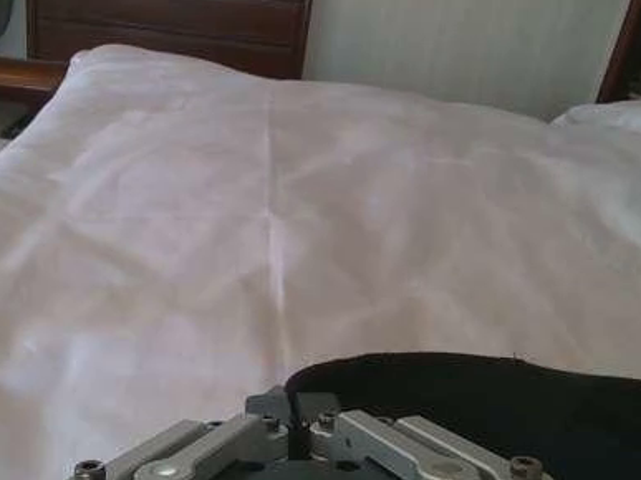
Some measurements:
- Is point (365,230) nearer to the point the photo was taken from than point (25,265)? Return a boolean.
= False
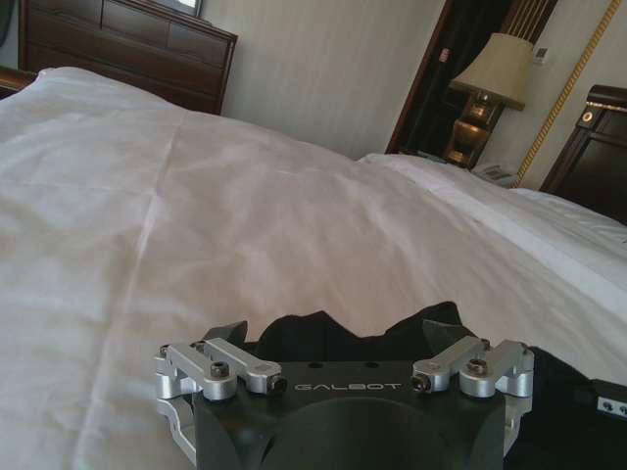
- Is point (112,339) nearer to the point the photo was taken from than point (366,284)? Return a boolean.
= True
